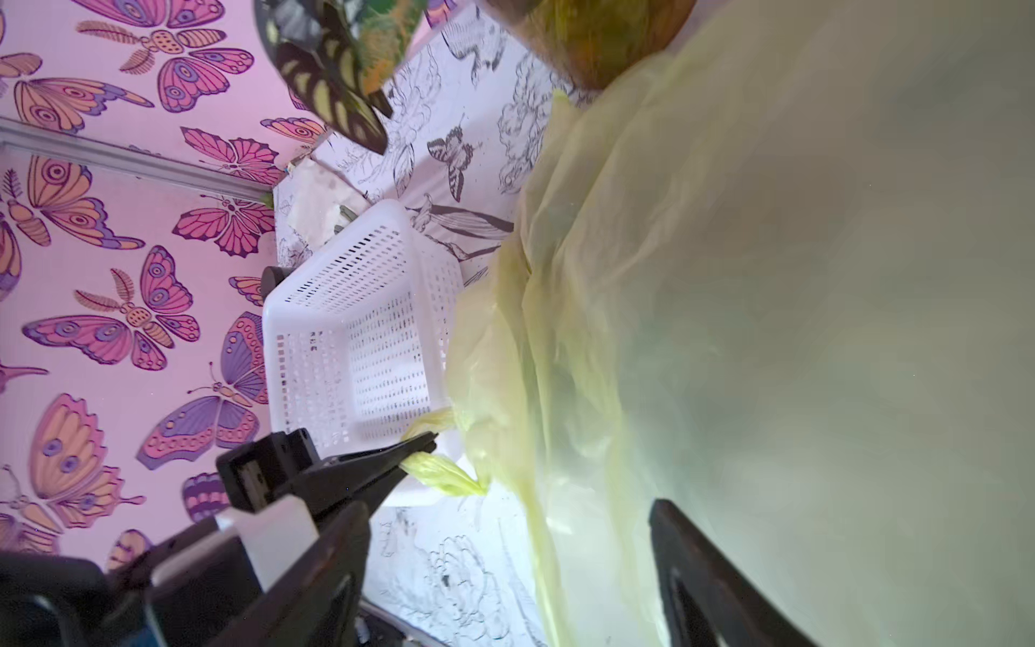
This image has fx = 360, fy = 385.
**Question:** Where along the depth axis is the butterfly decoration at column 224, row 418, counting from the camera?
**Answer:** 71.9 cm

